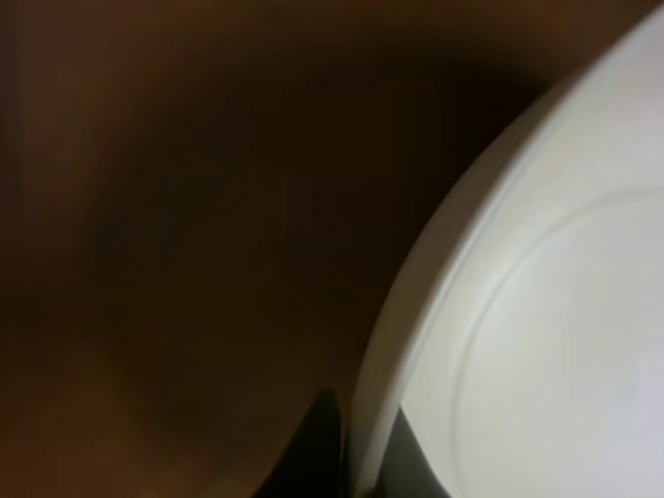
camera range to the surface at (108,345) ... 7 in
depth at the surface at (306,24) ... 7 in
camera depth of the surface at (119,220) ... 7 in
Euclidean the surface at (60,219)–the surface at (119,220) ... 1 in
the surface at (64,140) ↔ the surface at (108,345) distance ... 3 in
